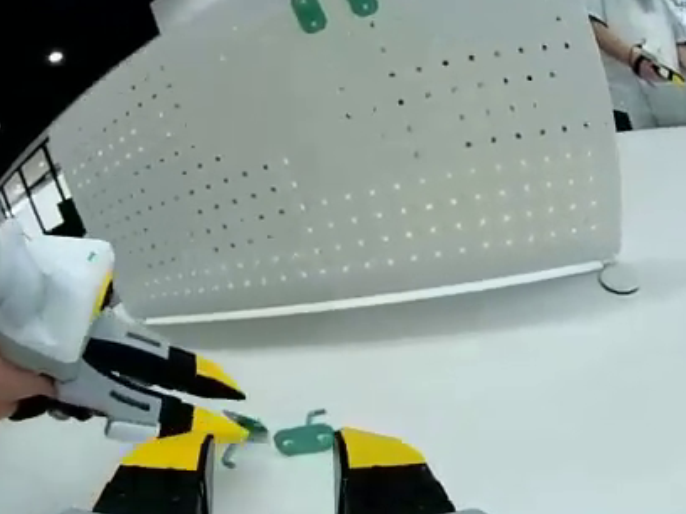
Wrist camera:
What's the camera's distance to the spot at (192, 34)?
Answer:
303 mm.
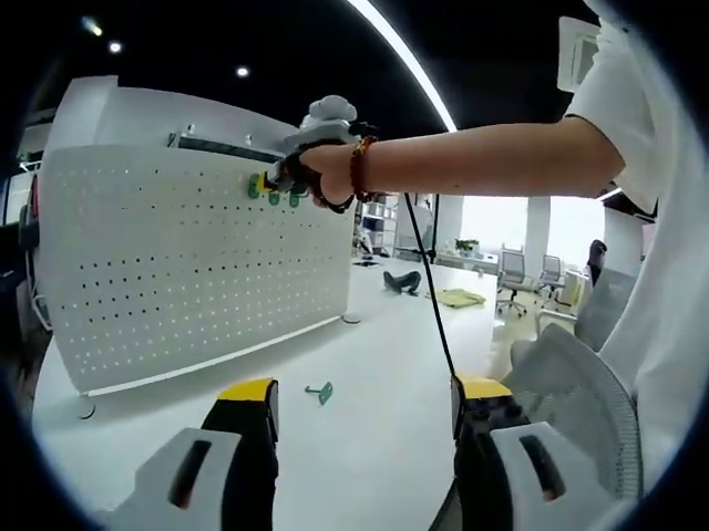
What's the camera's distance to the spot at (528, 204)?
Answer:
4383 mm.
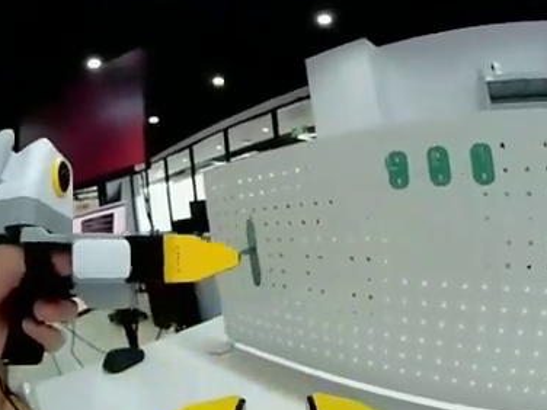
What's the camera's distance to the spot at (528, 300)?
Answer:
237 mm.
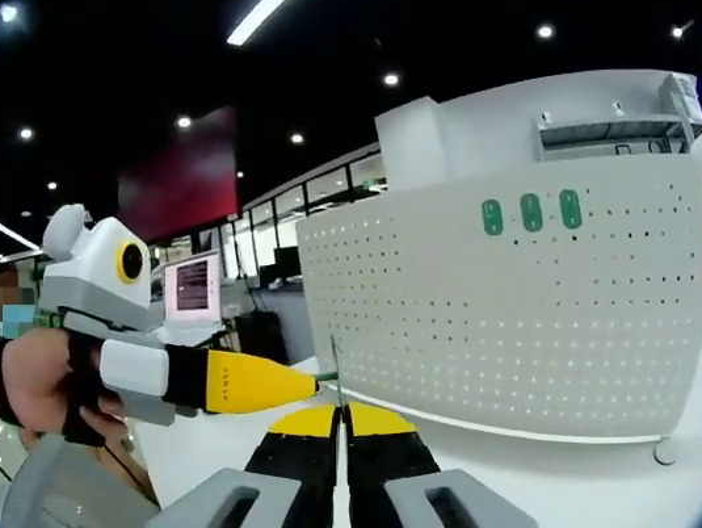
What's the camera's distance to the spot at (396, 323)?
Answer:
433 mm.
